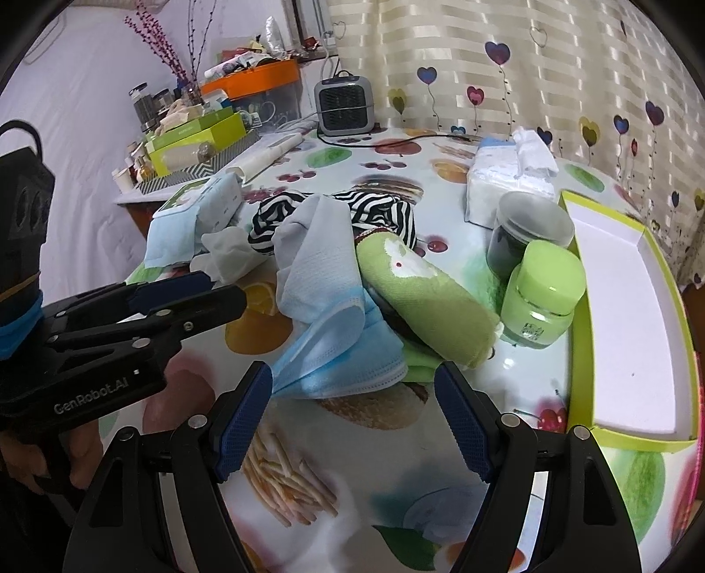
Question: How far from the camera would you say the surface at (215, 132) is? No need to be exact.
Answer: 50 cm.

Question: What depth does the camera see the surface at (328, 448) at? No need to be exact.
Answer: 14 cm.

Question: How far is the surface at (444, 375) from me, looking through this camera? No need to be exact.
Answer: 10 cm.

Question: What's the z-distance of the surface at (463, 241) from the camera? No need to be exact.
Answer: 24 cm.

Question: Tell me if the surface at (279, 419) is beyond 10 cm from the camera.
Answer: Yes.

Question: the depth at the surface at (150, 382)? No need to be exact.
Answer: 7 cm.

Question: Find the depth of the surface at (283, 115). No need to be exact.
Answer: 67 cm.

